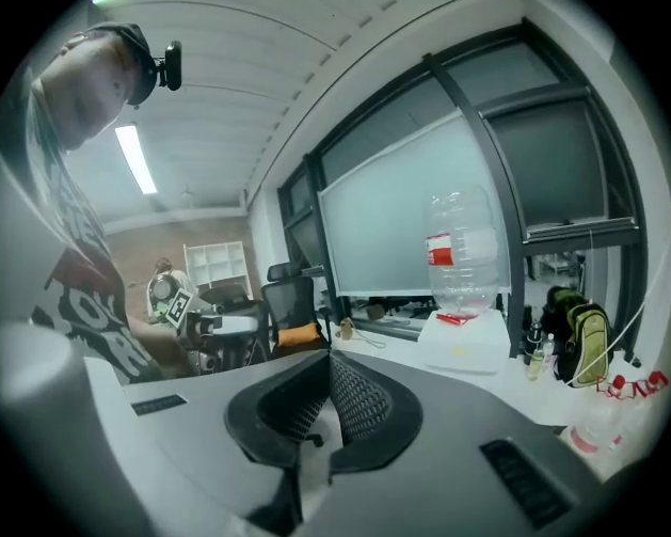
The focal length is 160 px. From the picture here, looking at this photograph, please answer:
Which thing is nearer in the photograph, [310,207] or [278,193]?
[310,207]

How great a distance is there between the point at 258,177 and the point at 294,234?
1141 millimetres

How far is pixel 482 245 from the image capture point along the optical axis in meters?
0.37

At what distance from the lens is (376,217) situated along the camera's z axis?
135.8 centimetres

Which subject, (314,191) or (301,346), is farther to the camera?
(314,191)

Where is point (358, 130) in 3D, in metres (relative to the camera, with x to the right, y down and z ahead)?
(0.242, -1.400, 1.340)

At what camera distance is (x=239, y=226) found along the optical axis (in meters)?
2.94

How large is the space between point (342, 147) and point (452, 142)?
1.14 meters

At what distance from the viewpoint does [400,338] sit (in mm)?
1267

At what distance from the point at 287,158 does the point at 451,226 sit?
2.19 meters

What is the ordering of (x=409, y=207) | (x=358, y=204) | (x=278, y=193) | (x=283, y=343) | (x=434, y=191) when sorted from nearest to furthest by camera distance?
(x=434, y=191) → (x=409, y=207) → (x=283, y=343) → (x=358, y=204) → (x=278, y=193)

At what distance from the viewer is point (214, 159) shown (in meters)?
1.67

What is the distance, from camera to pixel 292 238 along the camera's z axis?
2.54 meters

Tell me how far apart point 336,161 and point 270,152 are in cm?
98.4

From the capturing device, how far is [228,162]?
1.86m

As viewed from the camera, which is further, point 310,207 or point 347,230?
point 310,207

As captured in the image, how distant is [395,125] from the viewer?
3.527 feet

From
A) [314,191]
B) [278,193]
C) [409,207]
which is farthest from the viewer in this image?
[278,193]

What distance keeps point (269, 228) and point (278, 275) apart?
1204mm

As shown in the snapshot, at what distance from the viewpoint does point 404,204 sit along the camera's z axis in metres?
1.15

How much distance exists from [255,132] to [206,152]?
704mm

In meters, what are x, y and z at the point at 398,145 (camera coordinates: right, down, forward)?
(0.502, -0.978, 1.057)

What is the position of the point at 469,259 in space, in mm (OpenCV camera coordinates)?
(390, -26, 389)
